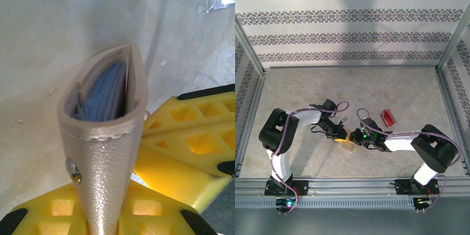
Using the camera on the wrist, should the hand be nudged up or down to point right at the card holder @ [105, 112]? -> up
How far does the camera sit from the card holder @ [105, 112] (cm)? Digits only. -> 7.2
